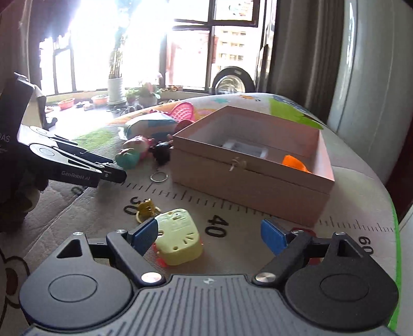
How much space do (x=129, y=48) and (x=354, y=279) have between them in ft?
10.311

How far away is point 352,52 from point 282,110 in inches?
13.69

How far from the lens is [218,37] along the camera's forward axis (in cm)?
212.9

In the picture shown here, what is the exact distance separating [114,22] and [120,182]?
3.209 metres

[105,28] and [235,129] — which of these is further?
[105,28]

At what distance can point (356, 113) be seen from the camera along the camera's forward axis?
1.521 feet

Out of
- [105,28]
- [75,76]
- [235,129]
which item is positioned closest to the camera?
[235,129]

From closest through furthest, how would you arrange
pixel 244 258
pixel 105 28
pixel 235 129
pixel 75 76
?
1. pixel 244 258
2. pixel 235 129
3. pixel 105 28
4. pixel 75 76

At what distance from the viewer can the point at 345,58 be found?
47.4cm

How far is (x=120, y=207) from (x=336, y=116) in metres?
0.704

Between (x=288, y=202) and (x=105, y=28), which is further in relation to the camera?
(x=105, y=28)

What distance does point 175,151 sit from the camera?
9.17 inches

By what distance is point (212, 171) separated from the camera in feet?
0.731

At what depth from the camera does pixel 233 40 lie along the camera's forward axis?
2098 mm

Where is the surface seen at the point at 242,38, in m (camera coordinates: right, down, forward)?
(0.454, -1.655, 2.053)

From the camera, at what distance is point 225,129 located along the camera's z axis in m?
0.384

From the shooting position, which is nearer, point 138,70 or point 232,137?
point 232,137

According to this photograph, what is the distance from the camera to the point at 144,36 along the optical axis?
2.247 metres

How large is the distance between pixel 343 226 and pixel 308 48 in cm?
76.6

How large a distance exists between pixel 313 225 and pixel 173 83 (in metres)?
2.834

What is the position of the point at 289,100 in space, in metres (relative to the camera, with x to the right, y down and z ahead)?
(0.324, -0.269, 0.681)

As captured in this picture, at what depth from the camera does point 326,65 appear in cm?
59.0

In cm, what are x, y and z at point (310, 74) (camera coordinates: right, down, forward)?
(43.4, -39.7, 66.3)
